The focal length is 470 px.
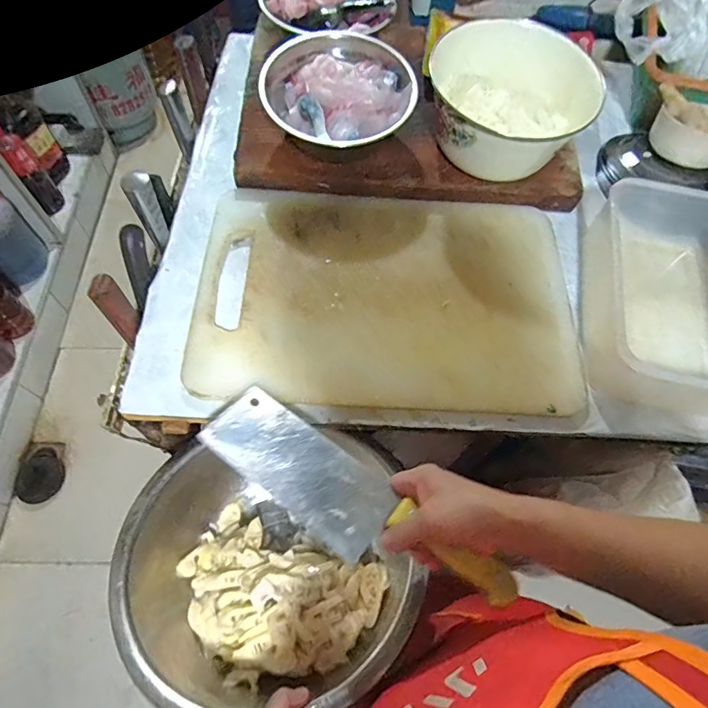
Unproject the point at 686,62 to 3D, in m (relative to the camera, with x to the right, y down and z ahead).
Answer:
(0.495, -0.434, 0.700)

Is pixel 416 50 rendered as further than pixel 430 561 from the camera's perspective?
Yes

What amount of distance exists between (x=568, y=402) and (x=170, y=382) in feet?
1.39

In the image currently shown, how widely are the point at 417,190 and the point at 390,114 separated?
0.325ft

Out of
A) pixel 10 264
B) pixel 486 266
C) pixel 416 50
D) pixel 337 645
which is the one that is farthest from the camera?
pixel 10 264

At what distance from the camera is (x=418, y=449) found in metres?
0.82

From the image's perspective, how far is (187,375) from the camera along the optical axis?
49.3cm

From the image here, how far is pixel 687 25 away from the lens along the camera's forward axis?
670 mm

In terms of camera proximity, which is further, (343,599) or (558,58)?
(558,58)

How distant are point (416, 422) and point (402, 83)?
446 mm

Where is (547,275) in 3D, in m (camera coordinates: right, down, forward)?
(0.239, -0.097, 0.581)

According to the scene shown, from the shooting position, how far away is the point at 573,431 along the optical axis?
0.50 meters

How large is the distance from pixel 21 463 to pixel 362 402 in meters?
1.23

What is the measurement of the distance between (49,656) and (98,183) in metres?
1.53

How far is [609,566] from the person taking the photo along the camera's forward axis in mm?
333

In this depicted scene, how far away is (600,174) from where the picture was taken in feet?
2.27

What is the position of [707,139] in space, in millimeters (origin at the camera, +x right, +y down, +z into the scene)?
(474, -287, 630)

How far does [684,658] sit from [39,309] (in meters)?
1.64

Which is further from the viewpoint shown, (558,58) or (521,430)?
(558,58)

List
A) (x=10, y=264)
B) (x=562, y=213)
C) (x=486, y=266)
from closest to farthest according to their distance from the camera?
(x=486, y=266)
(x=562, y=213)
(x=10, y=264)

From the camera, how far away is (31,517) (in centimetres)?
125.7

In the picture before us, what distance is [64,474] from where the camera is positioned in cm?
136.0

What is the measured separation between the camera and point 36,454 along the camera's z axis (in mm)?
1312
